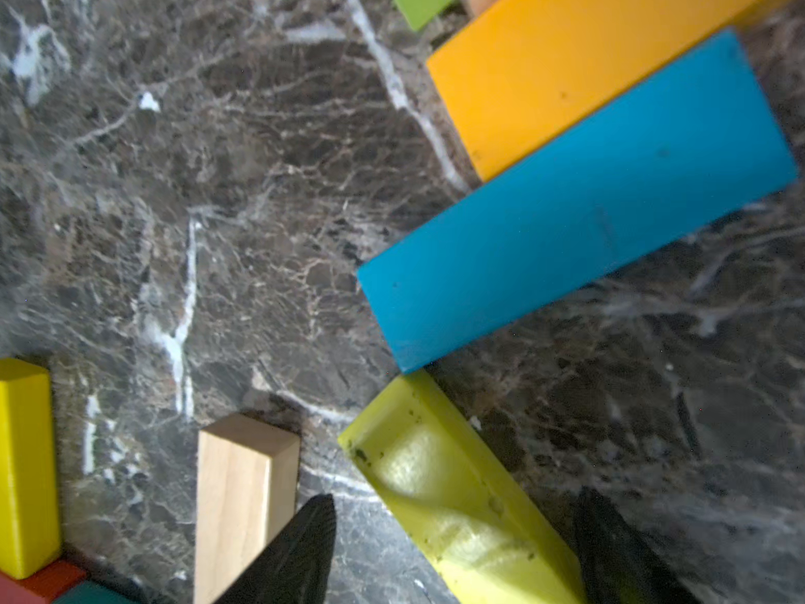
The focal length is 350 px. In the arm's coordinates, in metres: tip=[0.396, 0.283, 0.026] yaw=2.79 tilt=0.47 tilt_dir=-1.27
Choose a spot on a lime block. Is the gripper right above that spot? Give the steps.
Lime block: at (420, 449)
Where the gripper would land: (451, 510)
Offset right in the image ~ -0.007 m
Offset up in the image ~ 0.018 m
Image right, in the arm's axes = (cos(yaw), sin(yaw)) = (cos(2.79), sin(2.79)) = (-0.939, 0.344)
Image up, in the arm's axes = (-sin(yaw), cos(yaw)) = (-0.344, -0.939)
Move = offset right * image right + offset up * image up = -0.007 * (-0.939, 0.344) + 0.018 * (-0.344, -0.939) = (0.000, -0.019) m
Target = tip + move = (0.396, 0.283) + (0.000, -0.019) = (0.396, 0.264) m
Length of the move = sqrt(0.000**2 + (-0.019)**2) = 0.019 m
Lined up (within 0.02 m)? 0.019 < 0.02, so yes
